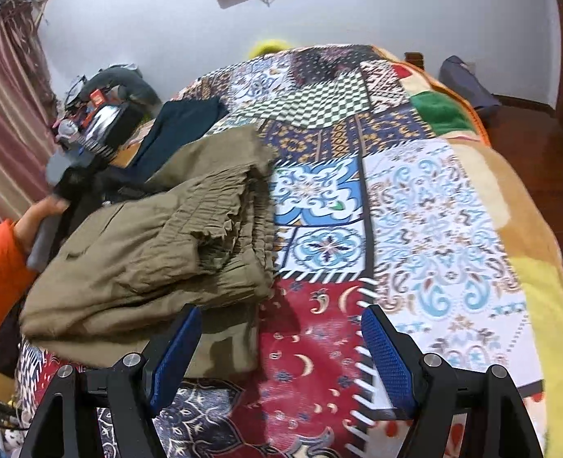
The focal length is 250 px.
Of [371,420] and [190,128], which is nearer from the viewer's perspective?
[371,420]

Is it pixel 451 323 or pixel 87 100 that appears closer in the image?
pixel 451 323

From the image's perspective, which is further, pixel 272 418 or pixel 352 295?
pixel 352 295

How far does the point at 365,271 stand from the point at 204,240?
0.12m

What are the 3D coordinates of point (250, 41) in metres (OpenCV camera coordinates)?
(-0.184, -1.146, 1.227)

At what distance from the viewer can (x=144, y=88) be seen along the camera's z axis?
1.41m

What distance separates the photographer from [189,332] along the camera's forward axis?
94 mm

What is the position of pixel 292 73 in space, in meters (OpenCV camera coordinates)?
(0.031, -0.419, 0.591)

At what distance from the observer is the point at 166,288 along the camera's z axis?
0.13m

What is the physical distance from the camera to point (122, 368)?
61 millimetres

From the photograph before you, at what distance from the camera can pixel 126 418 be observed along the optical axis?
4.2 cm

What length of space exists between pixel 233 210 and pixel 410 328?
5.18 inches

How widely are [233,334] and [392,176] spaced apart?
0.21 metres

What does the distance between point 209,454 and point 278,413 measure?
4.8 cm

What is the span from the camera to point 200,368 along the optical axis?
126 mm

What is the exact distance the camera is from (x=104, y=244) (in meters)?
0.13

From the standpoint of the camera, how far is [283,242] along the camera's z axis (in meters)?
0.23
